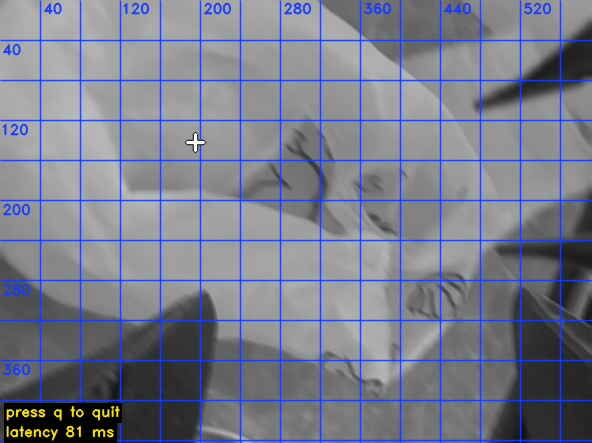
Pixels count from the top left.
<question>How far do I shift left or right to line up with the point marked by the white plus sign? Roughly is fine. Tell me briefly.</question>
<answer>Best guess: 13 cm left.</answer>
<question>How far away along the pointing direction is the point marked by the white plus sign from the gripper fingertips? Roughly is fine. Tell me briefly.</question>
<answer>About 29 cm along the axis.</answer>
